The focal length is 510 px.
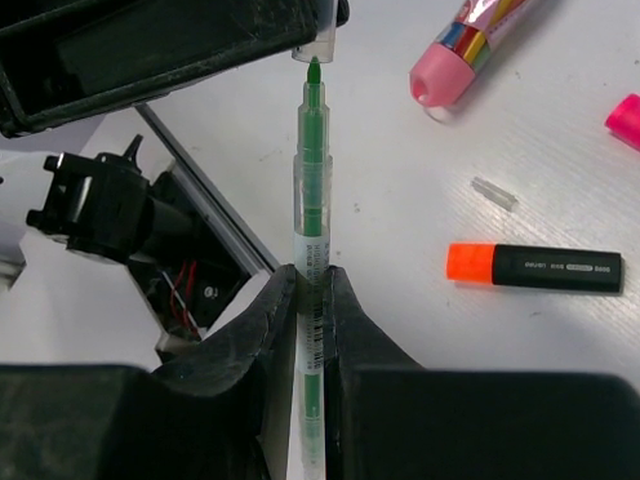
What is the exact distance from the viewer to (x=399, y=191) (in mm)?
400

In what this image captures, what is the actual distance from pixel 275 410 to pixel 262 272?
380 millimetres

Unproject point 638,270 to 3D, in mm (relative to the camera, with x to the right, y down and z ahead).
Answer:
(185, 18, 289)

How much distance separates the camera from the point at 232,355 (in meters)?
0.084

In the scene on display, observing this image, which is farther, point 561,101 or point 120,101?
point 561,101

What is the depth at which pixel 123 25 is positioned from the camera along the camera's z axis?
0.394 ft

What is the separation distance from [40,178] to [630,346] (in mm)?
426

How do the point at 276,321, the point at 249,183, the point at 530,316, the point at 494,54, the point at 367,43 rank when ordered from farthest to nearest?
the point at 249,183
the point at 367,43
the point at 494,54
the point at 530,316
the point at 276,321

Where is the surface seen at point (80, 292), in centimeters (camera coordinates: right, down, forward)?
(-29.1, 6.3, 62.4)

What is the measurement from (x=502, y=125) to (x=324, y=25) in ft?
0.943

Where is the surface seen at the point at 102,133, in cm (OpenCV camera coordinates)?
(-30.1, -14.8, 69.9)

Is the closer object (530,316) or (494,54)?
(530,316)

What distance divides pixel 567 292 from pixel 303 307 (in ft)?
0.770

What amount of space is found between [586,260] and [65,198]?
14.88 inches

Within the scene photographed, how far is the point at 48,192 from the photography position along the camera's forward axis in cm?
40.0

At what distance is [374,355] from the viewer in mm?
83

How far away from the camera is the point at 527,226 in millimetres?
334

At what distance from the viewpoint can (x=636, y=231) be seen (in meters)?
0.294

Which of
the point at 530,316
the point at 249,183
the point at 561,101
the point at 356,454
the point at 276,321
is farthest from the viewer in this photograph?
the point at 249,183

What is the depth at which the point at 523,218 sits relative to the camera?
33.7 cm

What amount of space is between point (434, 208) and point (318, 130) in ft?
0.883

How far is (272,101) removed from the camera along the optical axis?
52.0cm

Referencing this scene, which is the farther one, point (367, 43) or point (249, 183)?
point (249, 183)
